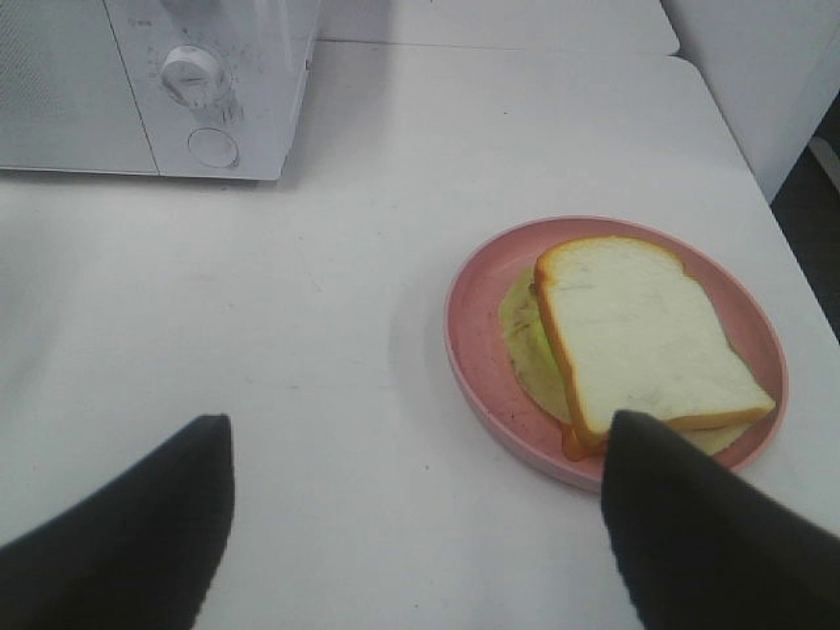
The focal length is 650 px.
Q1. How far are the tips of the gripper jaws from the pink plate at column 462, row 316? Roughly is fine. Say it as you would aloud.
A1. Thirty-two centimetres.

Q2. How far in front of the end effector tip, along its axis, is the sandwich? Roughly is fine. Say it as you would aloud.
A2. Twenty-four centimetres.

